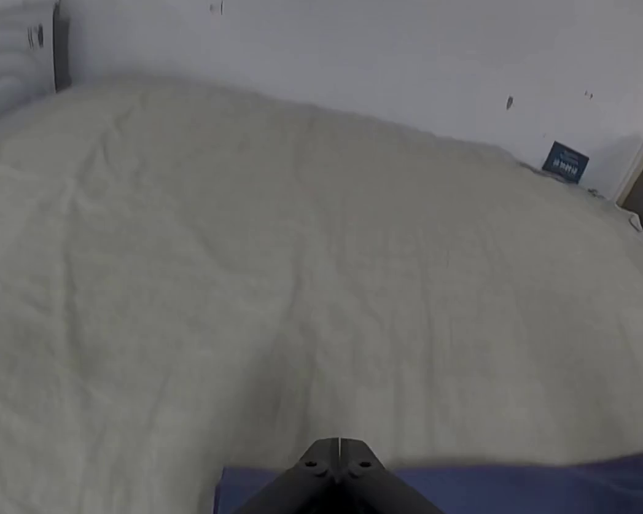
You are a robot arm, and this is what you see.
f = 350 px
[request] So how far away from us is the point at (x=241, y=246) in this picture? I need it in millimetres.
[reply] 387 millimetres
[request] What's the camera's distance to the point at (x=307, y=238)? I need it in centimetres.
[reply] 41.9 centimetres
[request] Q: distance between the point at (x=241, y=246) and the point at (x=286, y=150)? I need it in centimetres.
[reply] 29.7 centimetres
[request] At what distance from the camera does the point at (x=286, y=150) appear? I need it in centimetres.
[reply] 62.0 centimetres
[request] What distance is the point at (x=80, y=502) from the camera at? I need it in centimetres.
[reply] 15.7 centimetres
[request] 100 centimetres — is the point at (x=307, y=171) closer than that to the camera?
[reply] Yes
